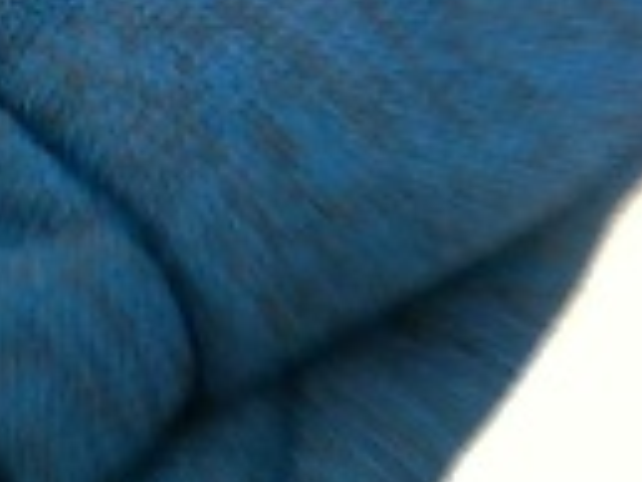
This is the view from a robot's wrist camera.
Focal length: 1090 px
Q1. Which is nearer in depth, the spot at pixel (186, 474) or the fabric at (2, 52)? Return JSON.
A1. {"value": "spot at pixel (186, 474)"}

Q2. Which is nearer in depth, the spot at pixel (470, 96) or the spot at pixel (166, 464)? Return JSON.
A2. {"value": "spot at pixel (166, 464)"}

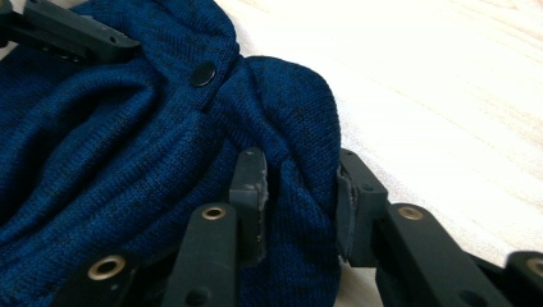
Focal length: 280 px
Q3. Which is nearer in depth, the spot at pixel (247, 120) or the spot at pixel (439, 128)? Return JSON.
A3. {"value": "spot at pixel (247, 120)"}

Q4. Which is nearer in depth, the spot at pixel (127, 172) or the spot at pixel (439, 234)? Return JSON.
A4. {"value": "spot at pixel (439, 234)"}

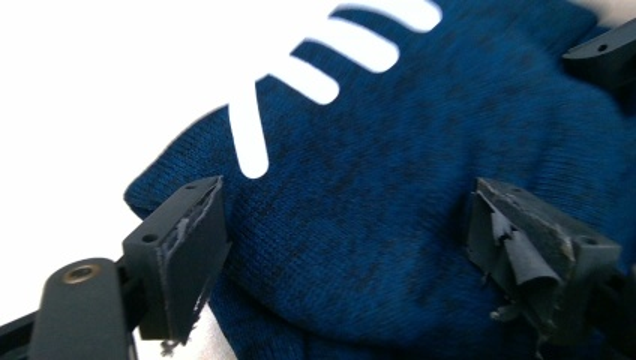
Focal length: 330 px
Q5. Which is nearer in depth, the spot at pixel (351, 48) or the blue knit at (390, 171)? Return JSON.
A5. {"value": "blue knit at (390, 171)"}

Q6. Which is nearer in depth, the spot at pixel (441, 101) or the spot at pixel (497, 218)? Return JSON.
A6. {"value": "spot at pixel (497, 218)"}

